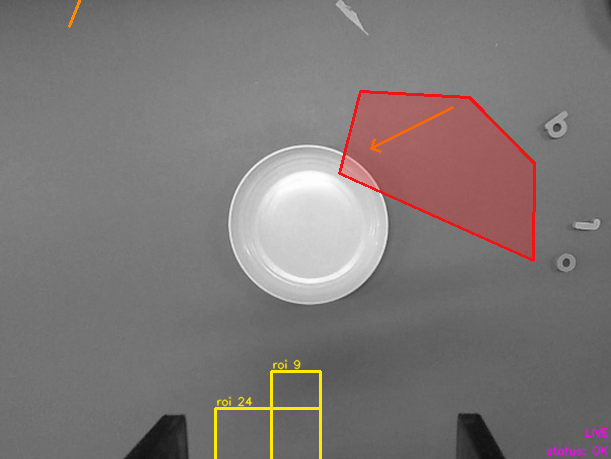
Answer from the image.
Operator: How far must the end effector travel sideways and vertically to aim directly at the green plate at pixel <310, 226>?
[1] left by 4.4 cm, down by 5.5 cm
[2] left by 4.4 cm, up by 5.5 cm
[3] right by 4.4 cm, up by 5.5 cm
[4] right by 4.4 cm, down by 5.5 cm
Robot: 2
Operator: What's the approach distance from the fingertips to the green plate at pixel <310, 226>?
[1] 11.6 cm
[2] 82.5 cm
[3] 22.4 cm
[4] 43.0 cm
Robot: 4
